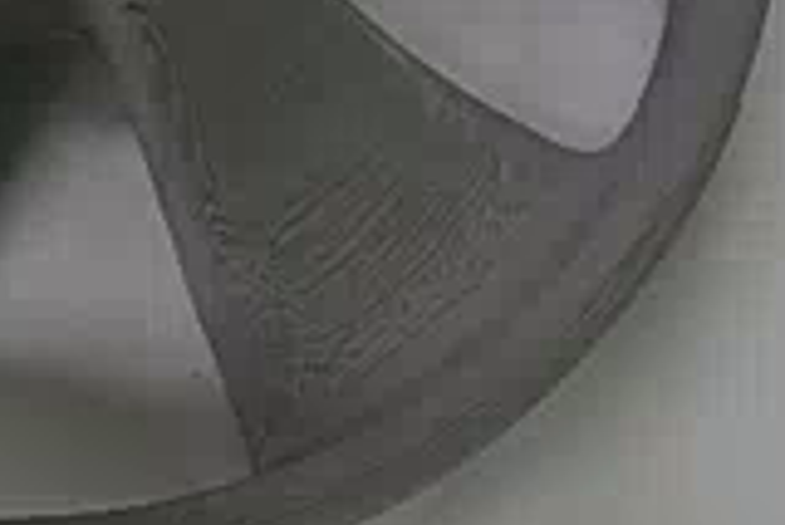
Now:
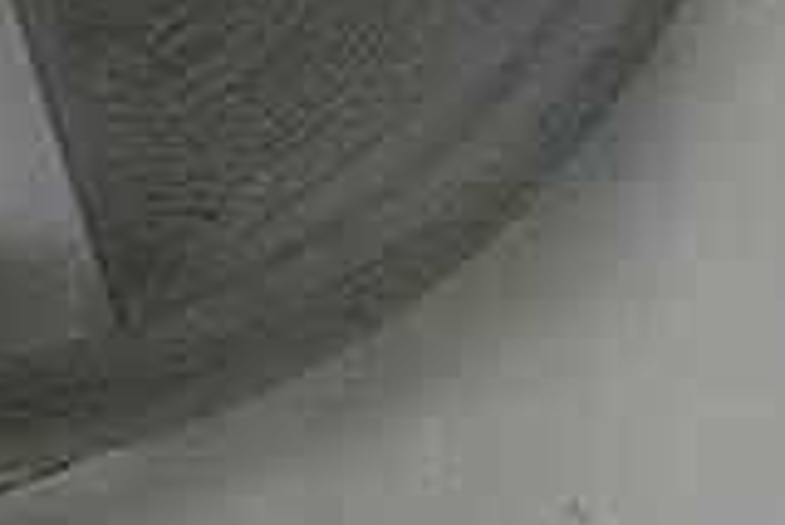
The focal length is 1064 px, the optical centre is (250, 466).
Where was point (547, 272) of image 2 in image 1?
[614, 391]
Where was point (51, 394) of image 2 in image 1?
out of view
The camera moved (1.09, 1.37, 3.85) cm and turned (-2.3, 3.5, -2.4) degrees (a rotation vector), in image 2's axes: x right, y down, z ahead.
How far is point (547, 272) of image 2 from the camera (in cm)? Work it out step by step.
In image 1: (614, 391)
Lens distortion: small
With the camera's turn undone = (614, 391) rotated by (2.3, -3.5, 2.4) degrees = (548, 364)
Disparity in y = 364 - 272 = 92 px
Pixels from centre = 364 - 466 = -102 px
Depth = (focal length × move down - pixels from centre × move ahead) / disparity = (1064 × 1.37 - (-102) × 3.85) / 92 = (1457.68 - (-392.7)) / 92 = 1850.38 / 92 = 20.1 cm
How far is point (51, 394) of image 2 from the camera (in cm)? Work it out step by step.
In image 1: out of view, so can't triangulate
Estimated depth ≈ 14.3 cm
